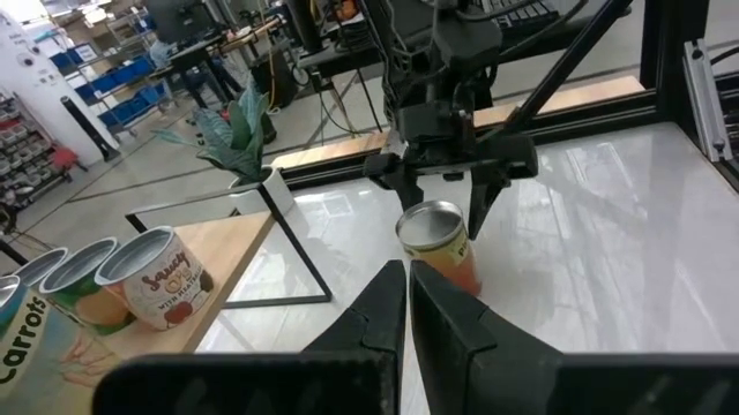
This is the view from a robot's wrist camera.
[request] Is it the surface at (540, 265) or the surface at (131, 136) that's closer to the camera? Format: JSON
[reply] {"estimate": "surface at (540, 265)"}
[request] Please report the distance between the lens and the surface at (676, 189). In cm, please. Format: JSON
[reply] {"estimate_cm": 42.7}
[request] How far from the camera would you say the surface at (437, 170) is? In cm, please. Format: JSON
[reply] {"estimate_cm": 38.3}
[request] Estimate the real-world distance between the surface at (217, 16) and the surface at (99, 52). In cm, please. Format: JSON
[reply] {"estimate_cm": 158.8}
